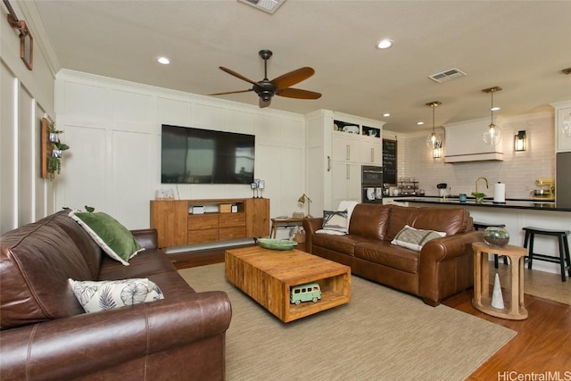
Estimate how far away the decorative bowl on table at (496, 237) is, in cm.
249.6
